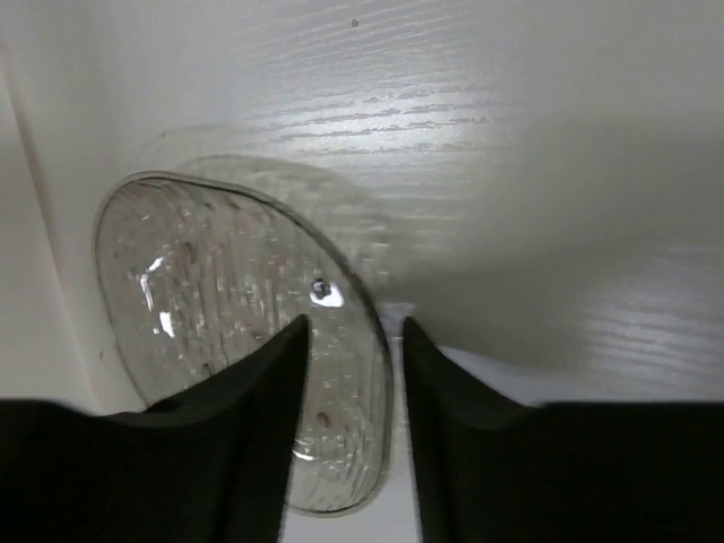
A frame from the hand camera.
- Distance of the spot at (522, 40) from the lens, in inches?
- ~4.1 in
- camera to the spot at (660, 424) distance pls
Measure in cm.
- ~3.3 cm
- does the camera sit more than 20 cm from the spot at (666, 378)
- No
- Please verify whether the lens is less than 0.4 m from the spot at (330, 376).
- Yes
